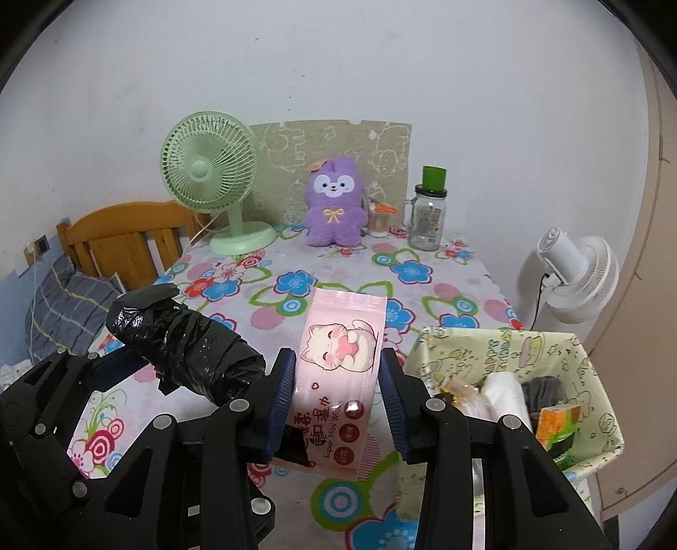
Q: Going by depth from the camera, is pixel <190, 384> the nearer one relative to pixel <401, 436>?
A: no
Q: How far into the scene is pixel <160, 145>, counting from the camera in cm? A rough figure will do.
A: 56 cm
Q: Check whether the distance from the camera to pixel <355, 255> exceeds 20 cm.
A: yes
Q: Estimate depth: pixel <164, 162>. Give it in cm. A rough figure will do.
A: 40 cm
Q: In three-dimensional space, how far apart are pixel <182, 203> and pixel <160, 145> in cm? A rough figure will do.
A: 33 cm
